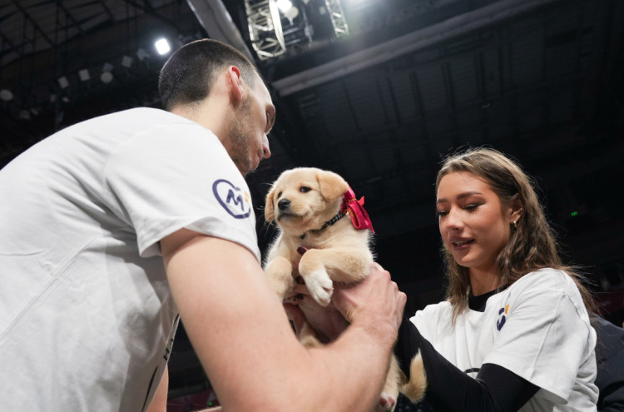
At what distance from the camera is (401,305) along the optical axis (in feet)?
4.19

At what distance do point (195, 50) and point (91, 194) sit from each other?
0.81 m

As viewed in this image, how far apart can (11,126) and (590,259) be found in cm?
1447

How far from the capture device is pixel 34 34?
33.0 feet

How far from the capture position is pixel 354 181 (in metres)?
12.1

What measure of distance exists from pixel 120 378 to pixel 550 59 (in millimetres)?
10900

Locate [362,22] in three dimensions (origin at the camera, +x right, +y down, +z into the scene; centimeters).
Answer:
(77, -283, 739)

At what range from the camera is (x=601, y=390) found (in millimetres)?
2191

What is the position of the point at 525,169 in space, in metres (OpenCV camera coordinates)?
(5.37, -0.92, 12.17)

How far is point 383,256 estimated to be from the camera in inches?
555

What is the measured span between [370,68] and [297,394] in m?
7.81

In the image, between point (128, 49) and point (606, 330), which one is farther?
point (128, 49)

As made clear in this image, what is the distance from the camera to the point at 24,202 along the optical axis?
3.07 feet

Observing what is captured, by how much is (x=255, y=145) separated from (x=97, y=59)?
35.2ft

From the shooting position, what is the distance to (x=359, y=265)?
1676 millimetres

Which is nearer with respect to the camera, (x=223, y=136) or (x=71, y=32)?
(x=223, y=136)

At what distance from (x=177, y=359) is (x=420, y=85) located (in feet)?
34.4

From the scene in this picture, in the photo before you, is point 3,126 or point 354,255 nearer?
point 354,255

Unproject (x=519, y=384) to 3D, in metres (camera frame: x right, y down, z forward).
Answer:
(0.61, 0.52, 1.42)

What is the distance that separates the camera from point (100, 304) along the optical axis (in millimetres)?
909

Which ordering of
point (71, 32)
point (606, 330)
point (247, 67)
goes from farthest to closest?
point (71, 32) → point (606, 330) → point (247, 67)

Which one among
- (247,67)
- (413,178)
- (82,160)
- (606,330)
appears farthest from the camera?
(413,178)

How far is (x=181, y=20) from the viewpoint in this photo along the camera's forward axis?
10.2m
